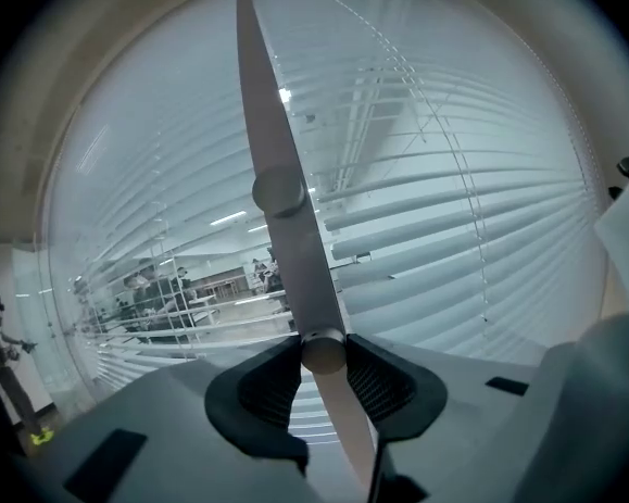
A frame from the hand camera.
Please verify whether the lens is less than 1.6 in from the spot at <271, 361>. No.
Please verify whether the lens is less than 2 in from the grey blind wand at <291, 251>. No.
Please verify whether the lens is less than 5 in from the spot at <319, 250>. Yes.
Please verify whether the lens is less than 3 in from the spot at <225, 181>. No.
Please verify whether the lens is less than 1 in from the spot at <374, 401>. No.
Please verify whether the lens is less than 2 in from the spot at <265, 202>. No.
